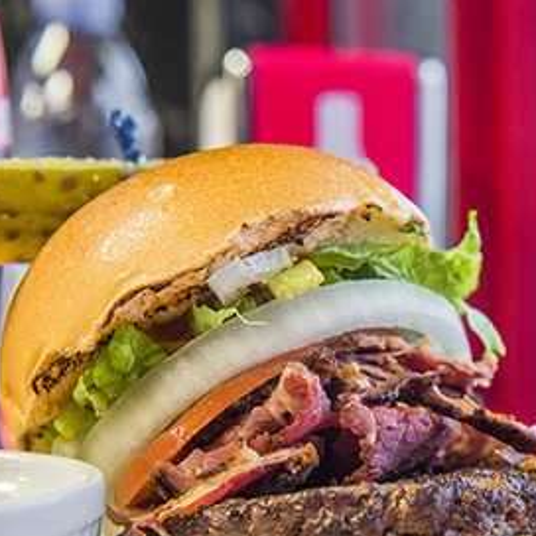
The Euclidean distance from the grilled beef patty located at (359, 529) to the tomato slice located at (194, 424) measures 0.044 m.
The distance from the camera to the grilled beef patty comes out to 0.292 m.
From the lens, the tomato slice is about 0.309 m away.
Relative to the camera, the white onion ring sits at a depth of 0.311 m.
